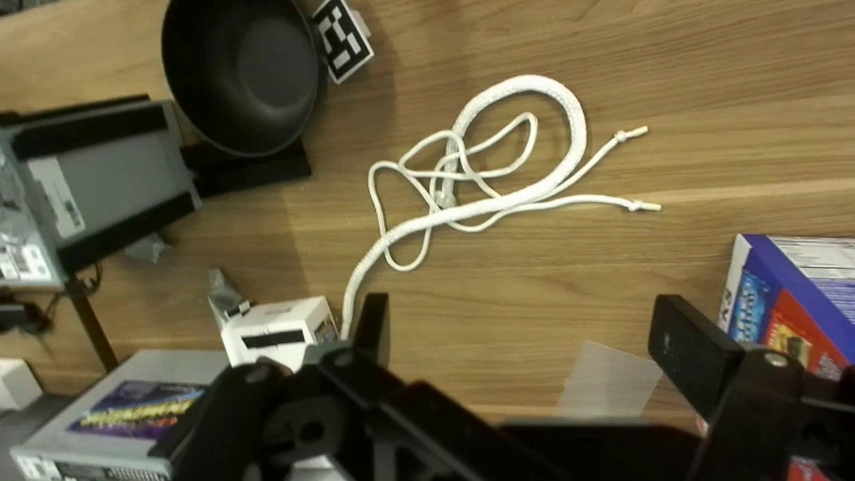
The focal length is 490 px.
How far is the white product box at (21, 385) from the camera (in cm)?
82.3
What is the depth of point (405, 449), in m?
0.090
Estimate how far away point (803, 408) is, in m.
0.105
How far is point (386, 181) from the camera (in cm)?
54.9
